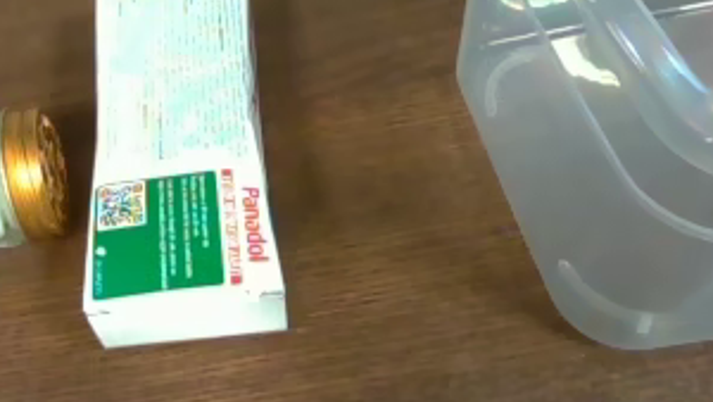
pixel of the white-and-green carton = x=181, y=158
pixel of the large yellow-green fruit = No large yellow-green fruit in view
